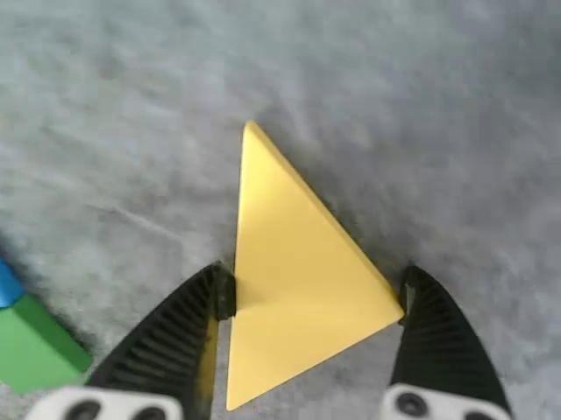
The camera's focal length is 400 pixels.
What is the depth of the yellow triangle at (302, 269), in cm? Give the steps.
Physical span ≈ 4.2 cm
Endpoints: (234, 265), (381, 274)
Span in pixels = √((381 − 234)² + (274 − 265)²) = 147 px
Distance = focal length × physical span / span in pixels = 400 × 4.2 / 147 = 11.4 cm
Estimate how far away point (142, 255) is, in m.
0.13
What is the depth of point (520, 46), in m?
0.09
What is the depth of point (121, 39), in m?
0.10
